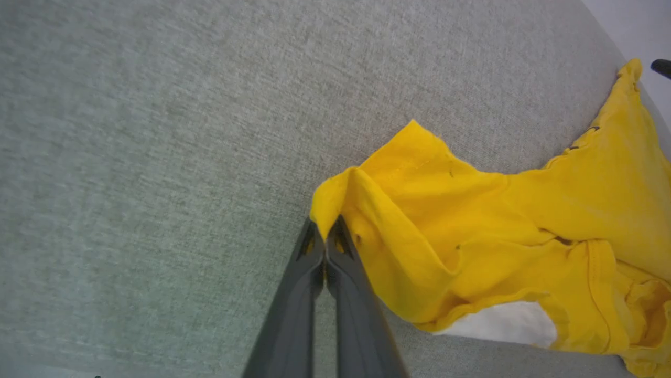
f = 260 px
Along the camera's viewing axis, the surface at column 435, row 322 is 12 centimetres out.
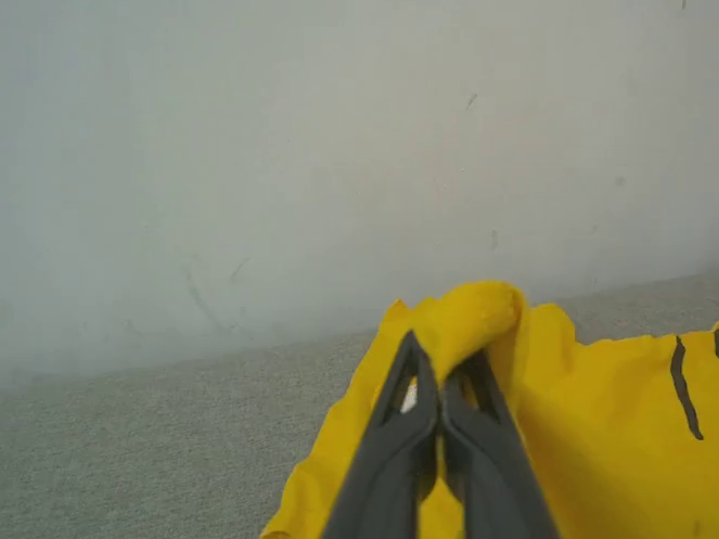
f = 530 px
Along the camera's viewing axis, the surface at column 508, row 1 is 37 centimetres out.
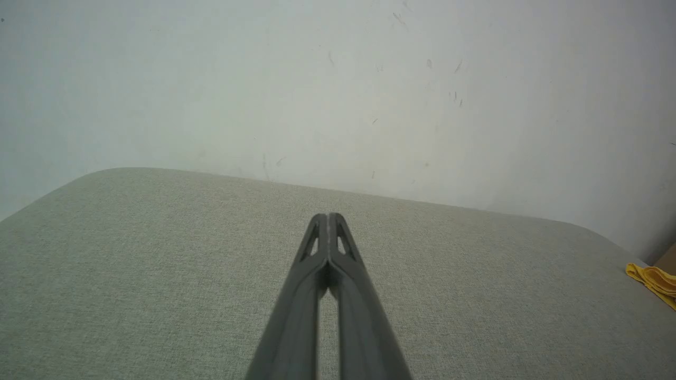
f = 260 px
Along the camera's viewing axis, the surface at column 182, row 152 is 61 centimetres out.
